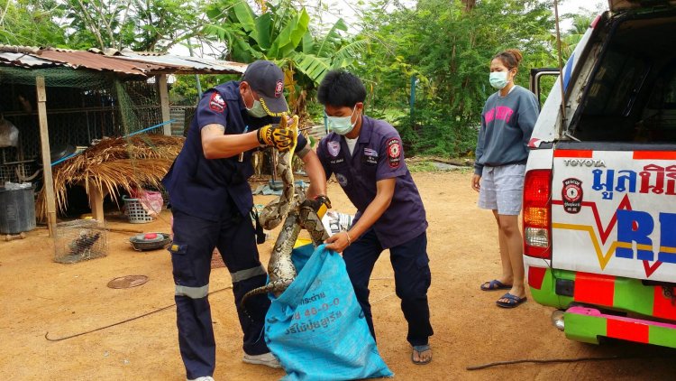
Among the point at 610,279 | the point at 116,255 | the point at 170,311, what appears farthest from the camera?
the point at 116,255

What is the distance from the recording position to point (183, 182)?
3123mm

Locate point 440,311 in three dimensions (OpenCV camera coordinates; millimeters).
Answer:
(775, 918, 4340)

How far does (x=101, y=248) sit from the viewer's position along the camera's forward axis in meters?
6.59

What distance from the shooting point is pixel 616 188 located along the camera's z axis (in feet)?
8.09

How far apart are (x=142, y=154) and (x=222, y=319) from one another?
5.02m

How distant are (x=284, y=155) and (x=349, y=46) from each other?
8.99 metres

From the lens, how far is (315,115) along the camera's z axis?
577 inches

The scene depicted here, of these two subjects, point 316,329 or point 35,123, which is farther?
point 35,123

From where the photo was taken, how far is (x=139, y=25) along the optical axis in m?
13.3

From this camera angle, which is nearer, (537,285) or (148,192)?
(537,285)

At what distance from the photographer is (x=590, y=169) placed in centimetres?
252

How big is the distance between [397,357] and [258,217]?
1.23 metres

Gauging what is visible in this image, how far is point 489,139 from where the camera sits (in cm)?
441

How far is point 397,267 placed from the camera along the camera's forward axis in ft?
11.2

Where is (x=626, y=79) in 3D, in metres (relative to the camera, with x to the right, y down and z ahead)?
(1.82, -0.69, 3.60)

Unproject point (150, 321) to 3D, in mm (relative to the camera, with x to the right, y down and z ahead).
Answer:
(-1419, 990, 4324)

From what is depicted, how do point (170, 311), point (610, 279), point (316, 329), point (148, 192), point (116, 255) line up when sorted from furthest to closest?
point (148, 192) > point (116, 255) > point (170, 311) > point (316, 329) > point (610, 279)

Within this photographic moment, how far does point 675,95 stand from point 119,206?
7413mm

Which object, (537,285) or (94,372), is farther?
(94,372)

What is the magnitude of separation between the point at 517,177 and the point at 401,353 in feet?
5.16

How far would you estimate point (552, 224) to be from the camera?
8.66ft

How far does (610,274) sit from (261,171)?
10183 millimetres
